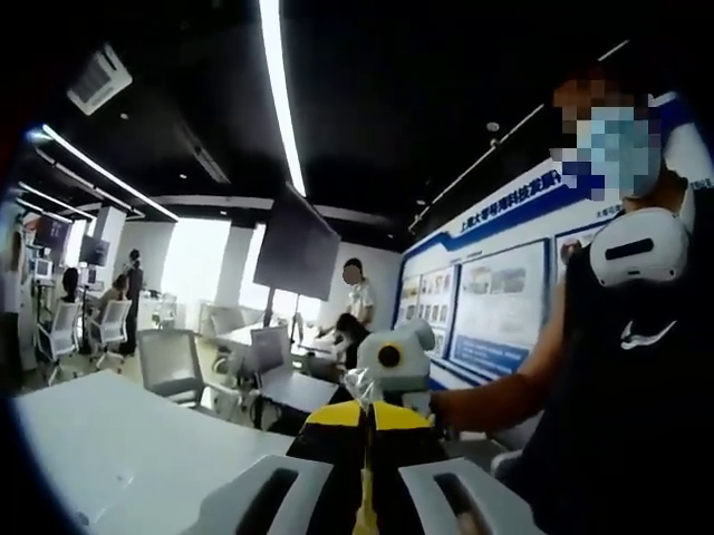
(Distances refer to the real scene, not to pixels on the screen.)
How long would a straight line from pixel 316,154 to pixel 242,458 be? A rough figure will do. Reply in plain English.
Pixel 242,458 lies at a distance from pixel 316,154 of about 2.9 m.
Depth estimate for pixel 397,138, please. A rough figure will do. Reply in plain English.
The camera sees pixel 397,138 at a depth of 2.1 m.
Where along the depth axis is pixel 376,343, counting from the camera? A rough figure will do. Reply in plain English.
From the viewpoint of this photo, pixel 376,343 is 0.2 m away.
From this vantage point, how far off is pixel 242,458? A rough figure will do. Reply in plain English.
The camera sees pixel 242,458 at a depth of 0.5 m.
